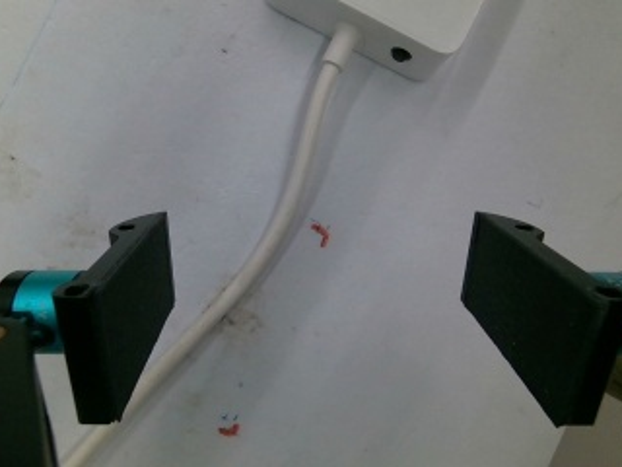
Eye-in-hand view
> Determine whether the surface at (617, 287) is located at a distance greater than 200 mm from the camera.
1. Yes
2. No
2.
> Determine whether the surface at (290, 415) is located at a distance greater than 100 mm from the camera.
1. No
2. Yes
2.
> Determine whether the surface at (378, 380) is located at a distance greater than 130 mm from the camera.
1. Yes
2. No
1.
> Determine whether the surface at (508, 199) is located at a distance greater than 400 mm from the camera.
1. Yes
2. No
2.
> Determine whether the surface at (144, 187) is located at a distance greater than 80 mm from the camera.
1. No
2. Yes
2.
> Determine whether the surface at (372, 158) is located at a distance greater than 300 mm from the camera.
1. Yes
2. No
2.
